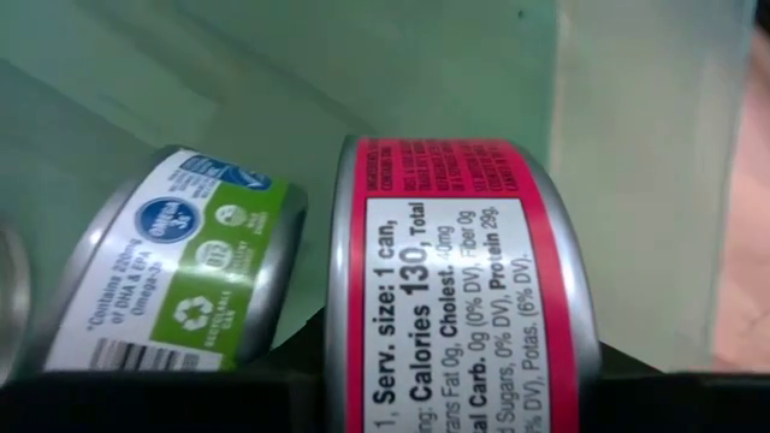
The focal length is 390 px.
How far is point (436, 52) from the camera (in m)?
0.15
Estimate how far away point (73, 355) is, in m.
0.06
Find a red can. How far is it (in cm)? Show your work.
Location: (463, 300)
Endpoints: (329, 285), (586, 285)
Apparent span = 586 − 329 = 257 px
Physical span ≈ 4.0 cm
Depth = focal length × physical span / apparent span = 390 × 4.0 / 257 = 6.1 cm
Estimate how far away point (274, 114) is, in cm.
13.9
